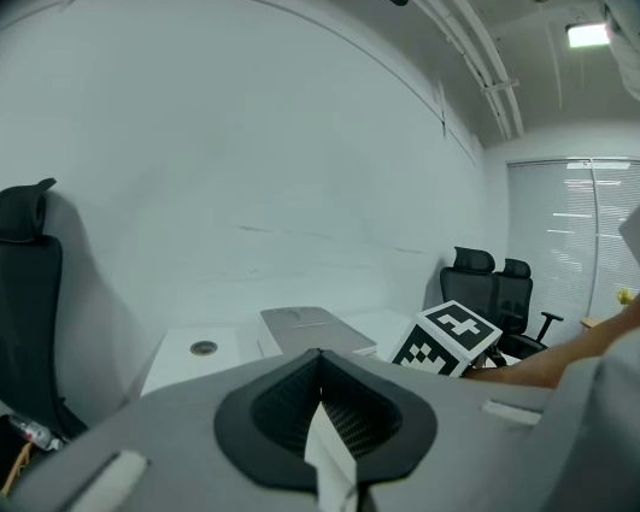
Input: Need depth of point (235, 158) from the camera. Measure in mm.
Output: 497 mm or so.
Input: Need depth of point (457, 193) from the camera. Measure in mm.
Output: 1246 mm or so.
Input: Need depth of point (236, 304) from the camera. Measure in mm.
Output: 537 mm or so.
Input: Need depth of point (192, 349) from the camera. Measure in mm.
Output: 362 mm or so.
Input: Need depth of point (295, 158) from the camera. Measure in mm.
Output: 591 mm or so.
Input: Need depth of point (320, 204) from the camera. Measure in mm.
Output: 652 mm or so.
